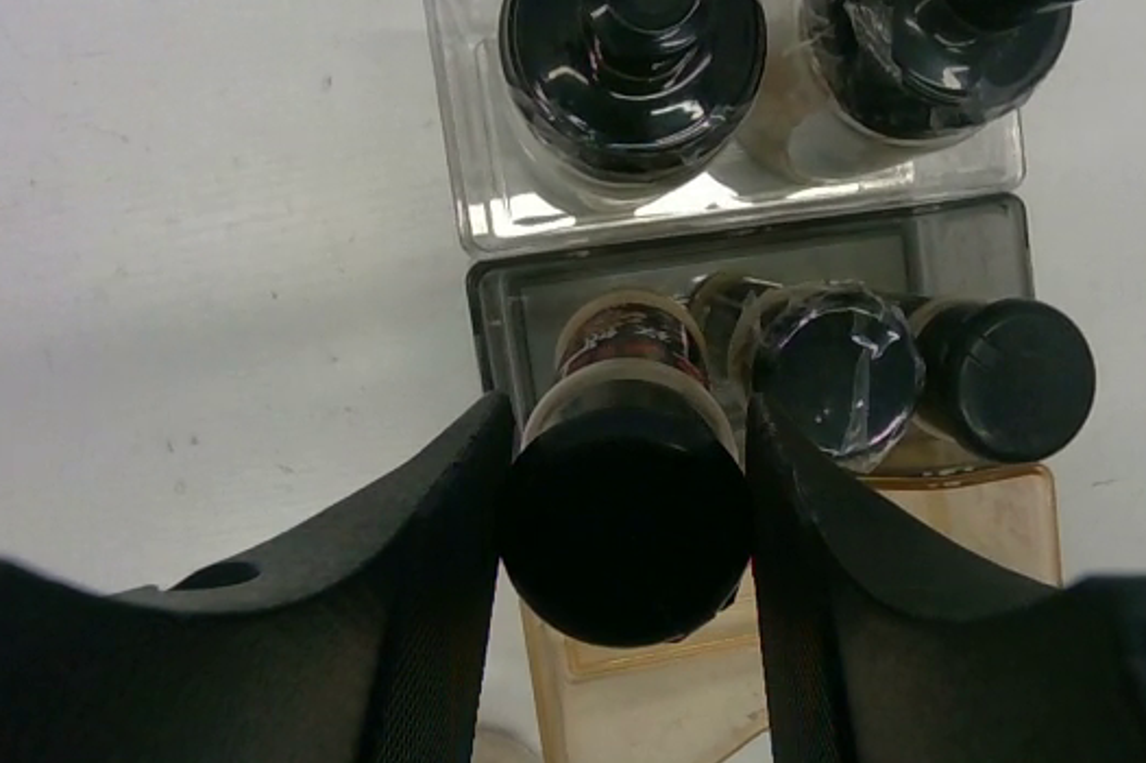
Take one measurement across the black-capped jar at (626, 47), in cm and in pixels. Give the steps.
Real size ~ 5.5 cm
Edges: (509, 84), (759, 6)
Apparent size = sqrt((759 - 509)**2 + (84 - 6)**2) = 262 px
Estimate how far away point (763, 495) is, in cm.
11.7
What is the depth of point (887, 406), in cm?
19.8
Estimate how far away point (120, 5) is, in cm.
26.6
